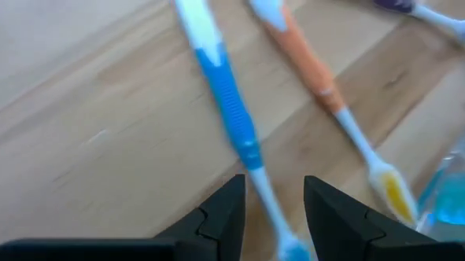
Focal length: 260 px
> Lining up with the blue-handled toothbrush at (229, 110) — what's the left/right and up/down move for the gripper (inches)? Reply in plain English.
The move is 0.8 inches to the left and 1.2 inches up.
